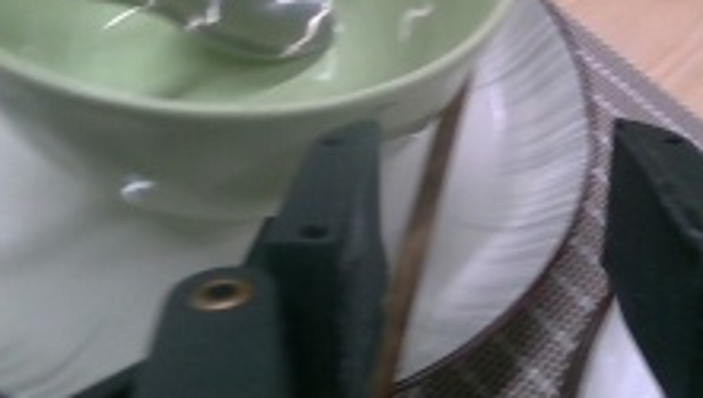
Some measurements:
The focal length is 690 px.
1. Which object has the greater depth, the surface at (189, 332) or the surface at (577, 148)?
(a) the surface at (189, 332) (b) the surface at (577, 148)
(b)
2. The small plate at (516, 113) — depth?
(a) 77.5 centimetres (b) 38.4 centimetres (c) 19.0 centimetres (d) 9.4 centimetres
(c)
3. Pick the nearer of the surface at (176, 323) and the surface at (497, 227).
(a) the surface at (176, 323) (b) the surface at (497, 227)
(a)
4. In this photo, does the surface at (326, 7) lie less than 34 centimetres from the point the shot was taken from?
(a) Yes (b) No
(a)
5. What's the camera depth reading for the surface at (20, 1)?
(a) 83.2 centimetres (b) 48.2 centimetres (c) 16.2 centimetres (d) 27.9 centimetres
(c)
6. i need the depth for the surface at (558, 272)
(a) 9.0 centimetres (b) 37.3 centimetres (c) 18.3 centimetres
(c)
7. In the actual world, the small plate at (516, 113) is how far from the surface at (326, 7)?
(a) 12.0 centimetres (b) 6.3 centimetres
(b)
